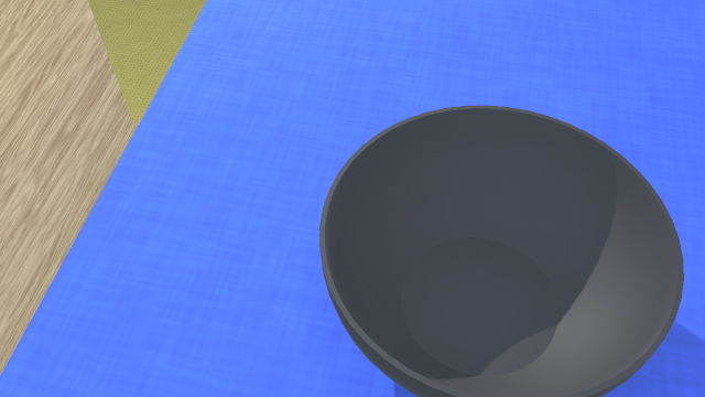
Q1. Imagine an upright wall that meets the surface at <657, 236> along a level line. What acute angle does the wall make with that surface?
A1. 7°

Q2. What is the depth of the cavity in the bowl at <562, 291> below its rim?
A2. 54 mm

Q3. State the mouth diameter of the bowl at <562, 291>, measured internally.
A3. 133 mm

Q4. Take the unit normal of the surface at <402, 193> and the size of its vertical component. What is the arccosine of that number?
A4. 53°

